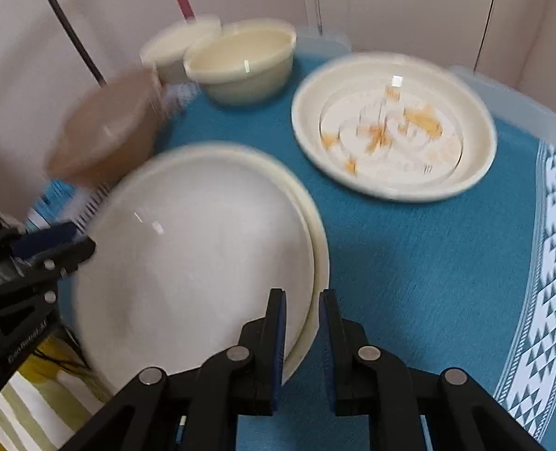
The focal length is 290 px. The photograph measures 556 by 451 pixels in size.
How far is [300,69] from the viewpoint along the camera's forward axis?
11.42 inches

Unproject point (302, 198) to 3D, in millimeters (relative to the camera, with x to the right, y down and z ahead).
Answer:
(13, -15, 151)

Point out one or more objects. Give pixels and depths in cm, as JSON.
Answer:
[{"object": "cream bowl", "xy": [240, 58], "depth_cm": 29.2}, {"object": "white bowl", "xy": [180, 40], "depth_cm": 32.9}, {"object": "duck-print plate", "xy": [394, 134], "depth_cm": 21.8}, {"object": "tan plastic basin", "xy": [107, 134], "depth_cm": 32.0}, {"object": "top plate", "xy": [192, 253], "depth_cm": 18.1}]

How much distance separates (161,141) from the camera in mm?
290

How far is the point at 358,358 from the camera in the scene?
7.2 cm

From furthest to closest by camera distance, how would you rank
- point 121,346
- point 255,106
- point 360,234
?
point 255,106 → point 360,234 → point 121,346

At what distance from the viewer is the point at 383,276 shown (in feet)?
0.598

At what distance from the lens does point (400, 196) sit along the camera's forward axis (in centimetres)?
17.1

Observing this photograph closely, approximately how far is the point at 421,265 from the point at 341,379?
141mm

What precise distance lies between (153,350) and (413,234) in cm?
19.6

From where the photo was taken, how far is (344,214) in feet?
0.679

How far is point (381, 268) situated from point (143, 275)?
0.540ft

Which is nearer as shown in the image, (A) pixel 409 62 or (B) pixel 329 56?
(A) pixel 409 62

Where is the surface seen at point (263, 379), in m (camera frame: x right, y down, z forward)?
(-0.004, 0.043, 0.070)

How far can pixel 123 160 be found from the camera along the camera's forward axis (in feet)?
0.791

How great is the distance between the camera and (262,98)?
27.0cm

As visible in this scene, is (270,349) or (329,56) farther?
(329,56)

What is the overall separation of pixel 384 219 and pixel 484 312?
105 millimetres
